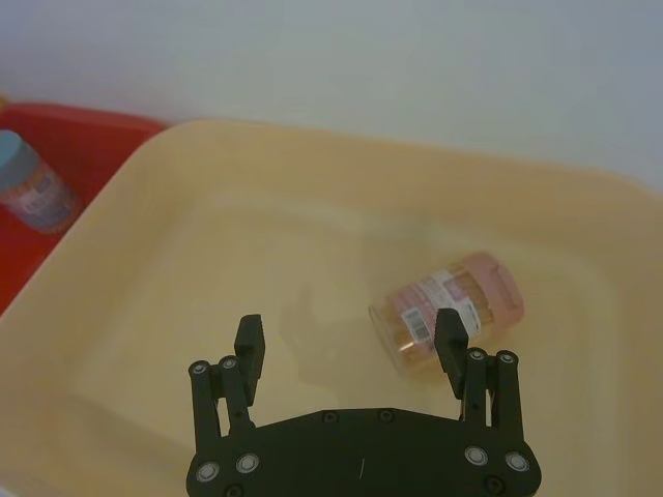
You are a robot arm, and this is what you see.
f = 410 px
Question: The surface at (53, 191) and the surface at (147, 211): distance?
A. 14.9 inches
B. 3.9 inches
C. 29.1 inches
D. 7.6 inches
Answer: B.

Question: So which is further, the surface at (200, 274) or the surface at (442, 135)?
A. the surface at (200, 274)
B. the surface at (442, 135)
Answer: A.

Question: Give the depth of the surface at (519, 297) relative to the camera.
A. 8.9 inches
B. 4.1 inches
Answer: A.

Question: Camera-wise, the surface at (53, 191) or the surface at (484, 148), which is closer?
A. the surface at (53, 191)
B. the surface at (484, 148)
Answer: B.

